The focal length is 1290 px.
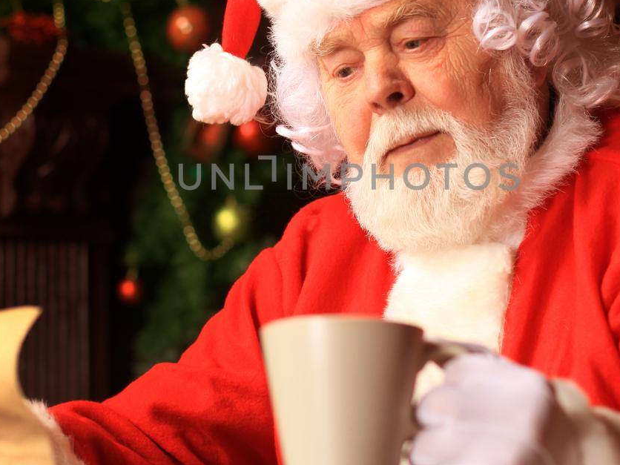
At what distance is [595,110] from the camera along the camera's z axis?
1.67m

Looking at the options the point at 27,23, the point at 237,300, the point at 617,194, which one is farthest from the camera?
the point at 27,23

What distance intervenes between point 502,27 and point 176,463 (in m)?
0.67

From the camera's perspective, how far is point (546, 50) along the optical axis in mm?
1614

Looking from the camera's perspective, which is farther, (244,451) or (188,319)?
(188,319)

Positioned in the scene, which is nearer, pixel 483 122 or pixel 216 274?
pixel 483 122

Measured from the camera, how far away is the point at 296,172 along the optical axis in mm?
3579

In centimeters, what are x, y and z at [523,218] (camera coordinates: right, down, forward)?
(27, -2, 160)

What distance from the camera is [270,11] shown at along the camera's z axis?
1.79 m

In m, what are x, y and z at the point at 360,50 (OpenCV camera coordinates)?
(0.06, -0.23, 1.63)

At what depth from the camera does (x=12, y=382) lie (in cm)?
98

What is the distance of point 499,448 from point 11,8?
2.80 meters

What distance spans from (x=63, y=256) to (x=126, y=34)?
0.64 meters

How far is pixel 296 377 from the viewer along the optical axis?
0.83 m

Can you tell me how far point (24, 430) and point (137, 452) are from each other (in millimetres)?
616

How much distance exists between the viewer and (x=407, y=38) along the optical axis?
1.59 m

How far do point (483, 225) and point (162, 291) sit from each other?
2.16 meters

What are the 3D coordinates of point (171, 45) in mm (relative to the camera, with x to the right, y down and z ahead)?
(-383, -517, 3557)

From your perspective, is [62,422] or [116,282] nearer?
[62,422]

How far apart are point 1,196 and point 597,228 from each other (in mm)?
2352

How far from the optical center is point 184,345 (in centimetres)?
354

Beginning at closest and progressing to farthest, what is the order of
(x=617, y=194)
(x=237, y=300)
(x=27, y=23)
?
(x=617, y=194) < (x=237, y=300) < (x=27, y=23)

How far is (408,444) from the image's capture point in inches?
51.1
